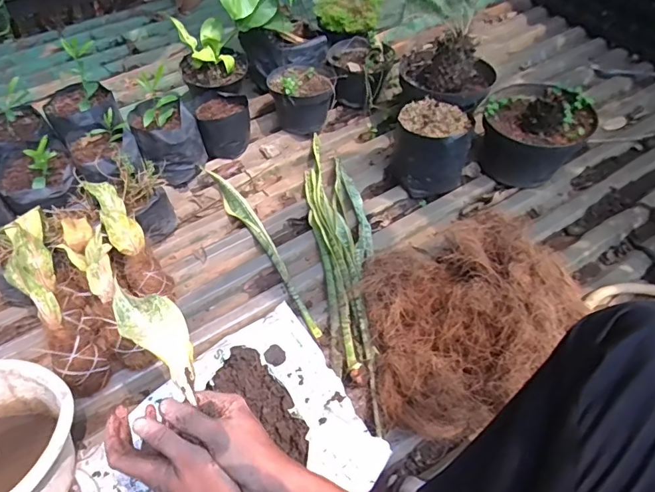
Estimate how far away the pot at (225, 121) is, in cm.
116.3
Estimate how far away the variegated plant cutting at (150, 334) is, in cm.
49.8
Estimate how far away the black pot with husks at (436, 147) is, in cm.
103.4
